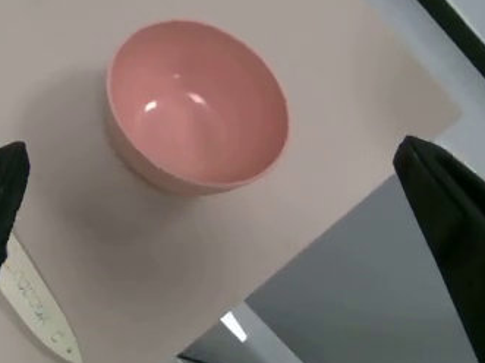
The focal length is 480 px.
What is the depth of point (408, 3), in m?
1.87
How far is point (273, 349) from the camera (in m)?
1.18
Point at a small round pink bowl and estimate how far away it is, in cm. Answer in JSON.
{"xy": [198, 104], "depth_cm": 43.8}
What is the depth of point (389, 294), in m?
0.81
